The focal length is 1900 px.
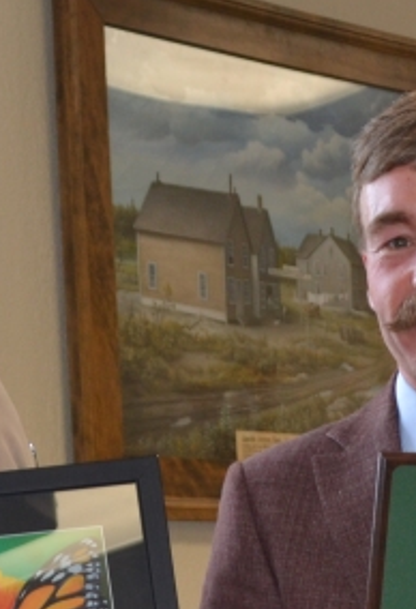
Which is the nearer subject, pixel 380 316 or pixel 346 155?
pixel 380 316

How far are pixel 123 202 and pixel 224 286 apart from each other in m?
0.30

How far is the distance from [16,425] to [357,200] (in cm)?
46

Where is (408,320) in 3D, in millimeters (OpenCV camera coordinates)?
(196, 16, 1868)

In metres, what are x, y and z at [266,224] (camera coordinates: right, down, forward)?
(0.12, -0.16, 3.81)

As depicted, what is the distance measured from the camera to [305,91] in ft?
12.9

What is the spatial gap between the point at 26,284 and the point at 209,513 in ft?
1.89

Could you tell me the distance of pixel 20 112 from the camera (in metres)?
3.41

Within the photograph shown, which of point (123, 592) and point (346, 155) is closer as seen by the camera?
point (123, 592)

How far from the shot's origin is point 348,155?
3.95 meters

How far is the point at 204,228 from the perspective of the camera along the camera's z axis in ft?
12.1

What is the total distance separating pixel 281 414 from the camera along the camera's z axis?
3.77 m

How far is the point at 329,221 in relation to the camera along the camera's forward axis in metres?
3.93

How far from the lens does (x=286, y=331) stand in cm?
381

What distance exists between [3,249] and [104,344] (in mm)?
252

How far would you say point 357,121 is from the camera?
4021 mm

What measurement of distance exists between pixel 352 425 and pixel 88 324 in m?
1.48

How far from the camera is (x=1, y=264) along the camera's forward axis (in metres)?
3.34

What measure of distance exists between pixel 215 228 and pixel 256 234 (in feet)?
0.38

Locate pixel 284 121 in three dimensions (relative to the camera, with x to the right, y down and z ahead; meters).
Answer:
(0.15, -0.37, 3.89)
